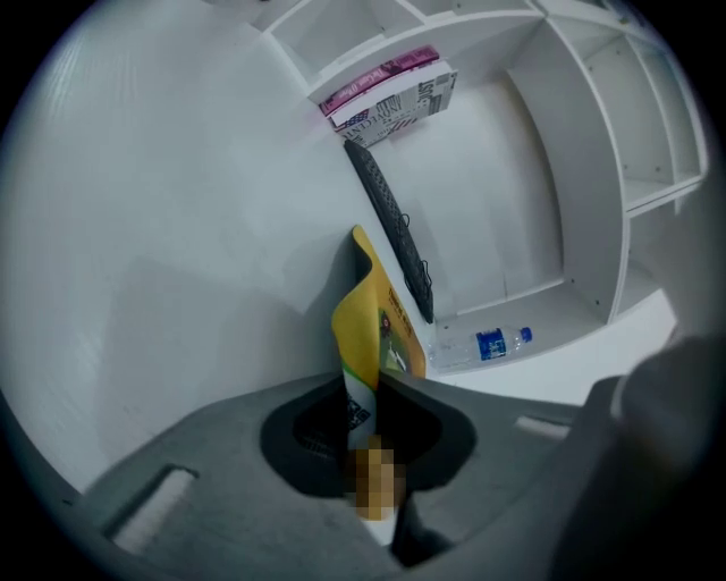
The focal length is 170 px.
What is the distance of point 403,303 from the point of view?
292 mm

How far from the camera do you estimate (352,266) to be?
169 millimetres

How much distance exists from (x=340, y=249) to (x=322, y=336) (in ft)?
0.28

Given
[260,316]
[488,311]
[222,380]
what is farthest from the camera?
[488,311]

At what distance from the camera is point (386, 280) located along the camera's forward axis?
0.769 ft

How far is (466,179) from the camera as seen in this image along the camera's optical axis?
399 millimetres

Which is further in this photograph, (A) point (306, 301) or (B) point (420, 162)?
(B) point (420, 162)

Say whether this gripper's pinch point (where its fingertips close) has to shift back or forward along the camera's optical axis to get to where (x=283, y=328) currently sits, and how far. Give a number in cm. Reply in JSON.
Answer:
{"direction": "back", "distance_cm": 2.5}

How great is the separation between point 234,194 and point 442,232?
0.53 metres

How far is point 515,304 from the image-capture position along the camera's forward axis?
46.2cm

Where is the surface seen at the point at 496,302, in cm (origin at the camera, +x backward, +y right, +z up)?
(-52.0, 47.4, -4.9)

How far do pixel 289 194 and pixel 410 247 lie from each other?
31.7cm

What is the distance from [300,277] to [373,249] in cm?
13.6

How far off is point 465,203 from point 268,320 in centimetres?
56.2

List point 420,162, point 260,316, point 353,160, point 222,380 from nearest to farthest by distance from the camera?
point 222,380 → point 260,316 → point 353,160 → point 420,162

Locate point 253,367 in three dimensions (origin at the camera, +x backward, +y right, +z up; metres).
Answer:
(-0.065, -0.049, -0.035)

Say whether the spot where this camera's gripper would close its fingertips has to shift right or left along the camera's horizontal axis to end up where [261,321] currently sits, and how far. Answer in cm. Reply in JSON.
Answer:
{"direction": "left", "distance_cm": 5.7}

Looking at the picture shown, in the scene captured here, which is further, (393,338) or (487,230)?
(487,230)

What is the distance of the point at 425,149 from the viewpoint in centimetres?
39.5

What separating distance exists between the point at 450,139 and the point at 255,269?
584 millimetres

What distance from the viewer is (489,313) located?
0.50 metres

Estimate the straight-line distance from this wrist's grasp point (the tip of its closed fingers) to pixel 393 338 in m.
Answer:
0.10

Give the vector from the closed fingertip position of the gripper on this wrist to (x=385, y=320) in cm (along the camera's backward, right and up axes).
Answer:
(-8.4, 1.7, 1.7)

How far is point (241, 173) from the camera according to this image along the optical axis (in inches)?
3.14

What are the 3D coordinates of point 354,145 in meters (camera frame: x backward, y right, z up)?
(-0.268, -0.016, 0.271)

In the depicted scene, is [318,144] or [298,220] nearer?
[298,220]

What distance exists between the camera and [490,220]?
425 millimetres
